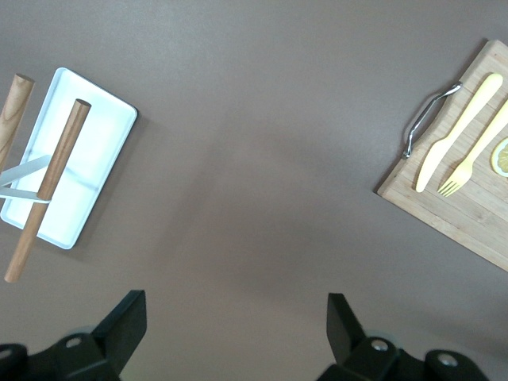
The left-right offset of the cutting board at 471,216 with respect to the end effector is 32.8 cm to the right.
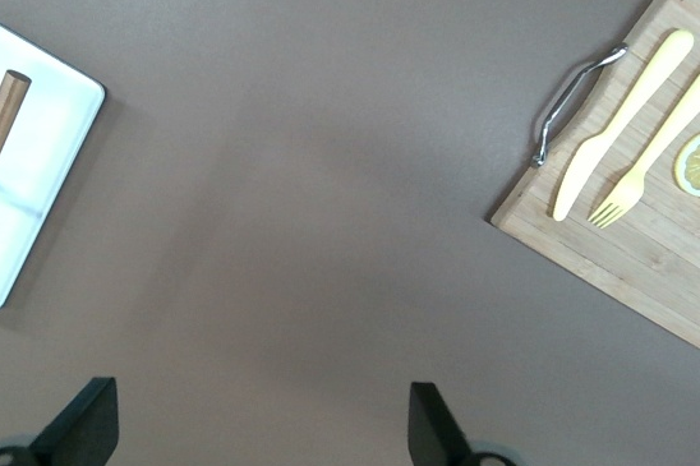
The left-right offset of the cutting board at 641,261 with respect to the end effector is 32.8 cm to the right.
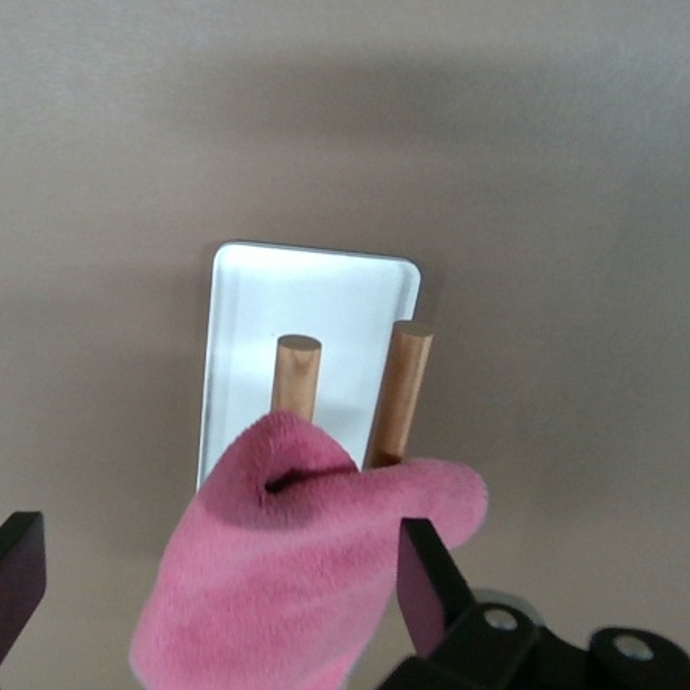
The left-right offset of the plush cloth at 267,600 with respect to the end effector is 1.3 cm to the right.
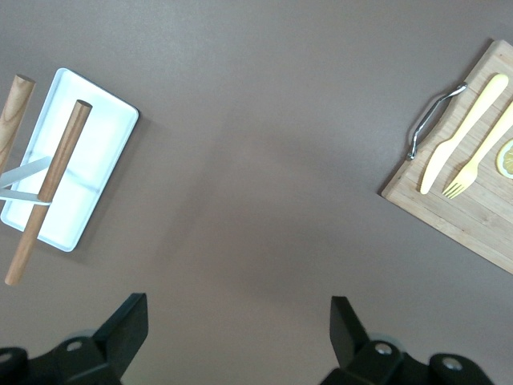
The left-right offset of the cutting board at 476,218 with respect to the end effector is 32.8 cm to the right.
